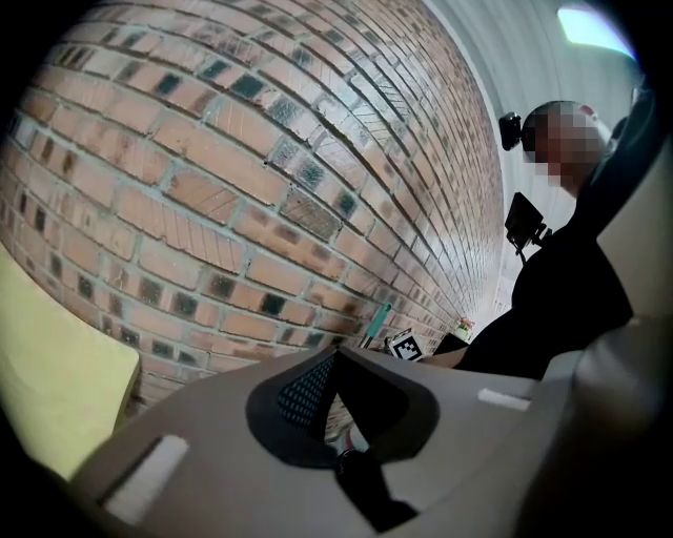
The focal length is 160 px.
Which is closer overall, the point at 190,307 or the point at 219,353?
the point at 190,307

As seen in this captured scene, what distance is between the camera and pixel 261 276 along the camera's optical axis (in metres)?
0.265

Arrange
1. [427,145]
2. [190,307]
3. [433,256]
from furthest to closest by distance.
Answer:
1. [433,256]
2. [427,145]
3. [190,307]

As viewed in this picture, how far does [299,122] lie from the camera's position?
207 millimetres

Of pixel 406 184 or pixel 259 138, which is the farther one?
pixel 406 184

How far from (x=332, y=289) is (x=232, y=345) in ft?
0.803

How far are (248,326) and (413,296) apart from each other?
0.537 metres

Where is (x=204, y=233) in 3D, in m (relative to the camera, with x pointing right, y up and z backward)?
(-0.201, 0.052, -0.198)

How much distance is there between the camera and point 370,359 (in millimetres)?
85

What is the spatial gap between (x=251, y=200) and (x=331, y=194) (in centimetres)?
14.1

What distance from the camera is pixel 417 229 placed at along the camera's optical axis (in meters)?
0.441

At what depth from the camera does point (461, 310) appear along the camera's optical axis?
1.106 metres

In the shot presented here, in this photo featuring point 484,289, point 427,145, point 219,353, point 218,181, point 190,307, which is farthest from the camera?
point 484,289

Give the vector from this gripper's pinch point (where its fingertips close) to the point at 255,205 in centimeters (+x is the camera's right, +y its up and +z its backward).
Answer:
(-13.7, 15.2, -11.5)

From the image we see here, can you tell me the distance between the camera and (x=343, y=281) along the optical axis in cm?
35.9

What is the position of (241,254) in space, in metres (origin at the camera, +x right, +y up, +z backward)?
(-0.156, 0.021, -0.237)

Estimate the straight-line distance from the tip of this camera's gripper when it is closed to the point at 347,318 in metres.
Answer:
0.311

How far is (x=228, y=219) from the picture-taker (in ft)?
0.692

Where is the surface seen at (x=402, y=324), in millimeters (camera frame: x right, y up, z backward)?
(258, -224, -582)

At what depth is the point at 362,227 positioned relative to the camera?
339 mm

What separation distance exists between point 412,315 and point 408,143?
604mm

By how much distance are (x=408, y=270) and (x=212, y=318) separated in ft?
1.708

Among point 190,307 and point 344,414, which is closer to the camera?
point 190,307

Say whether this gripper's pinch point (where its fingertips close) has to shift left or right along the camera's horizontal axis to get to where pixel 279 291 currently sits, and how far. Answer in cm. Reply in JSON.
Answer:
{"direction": "left", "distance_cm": 11.8}

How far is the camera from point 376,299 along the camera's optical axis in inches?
17.55

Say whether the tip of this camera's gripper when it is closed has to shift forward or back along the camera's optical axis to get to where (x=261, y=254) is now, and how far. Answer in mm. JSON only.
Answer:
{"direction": "forward", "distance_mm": 144}

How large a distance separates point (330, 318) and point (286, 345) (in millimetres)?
122
